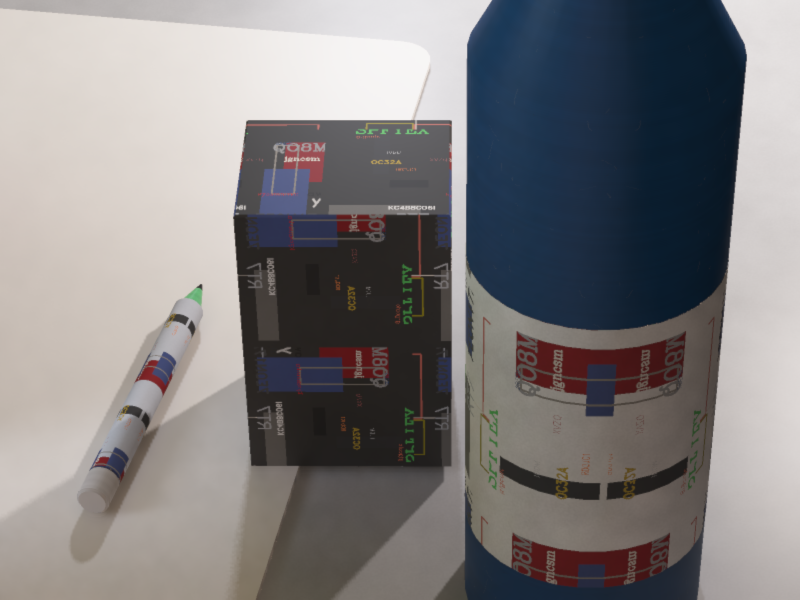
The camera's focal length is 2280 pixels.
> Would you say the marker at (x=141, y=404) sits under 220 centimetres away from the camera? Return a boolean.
true
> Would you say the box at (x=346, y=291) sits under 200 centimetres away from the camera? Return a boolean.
true
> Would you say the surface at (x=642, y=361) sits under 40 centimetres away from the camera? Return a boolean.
false
